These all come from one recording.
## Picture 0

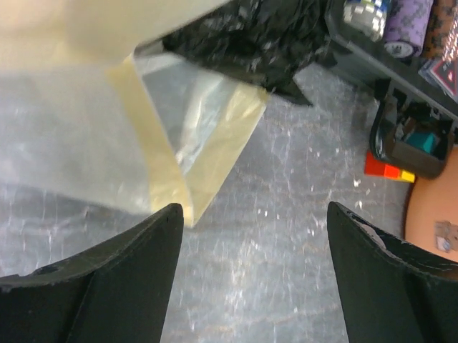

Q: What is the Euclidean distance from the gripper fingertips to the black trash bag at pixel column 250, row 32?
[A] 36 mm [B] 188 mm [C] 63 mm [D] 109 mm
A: [D] 109 mm
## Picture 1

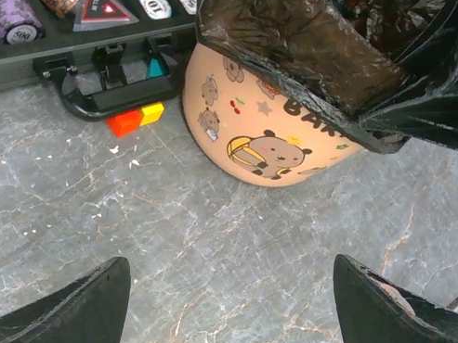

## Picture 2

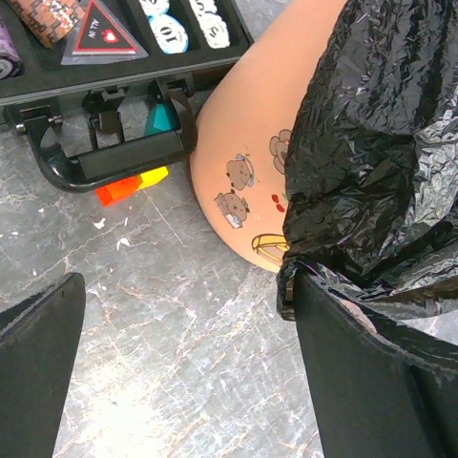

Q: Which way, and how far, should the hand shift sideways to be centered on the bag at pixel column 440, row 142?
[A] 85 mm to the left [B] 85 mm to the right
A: [B] 85 mm to the right
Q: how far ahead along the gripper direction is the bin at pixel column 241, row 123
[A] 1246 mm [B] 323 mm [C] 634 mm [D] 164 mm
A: [D] 164 mm
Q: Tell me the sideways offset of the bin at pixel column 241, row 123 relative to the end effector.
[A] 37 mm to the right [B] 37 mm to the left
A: [A] 37 mm to the right
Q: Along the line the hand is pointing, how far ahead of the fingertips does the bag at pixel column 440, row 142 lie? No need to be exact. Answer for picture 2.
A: 28 mm
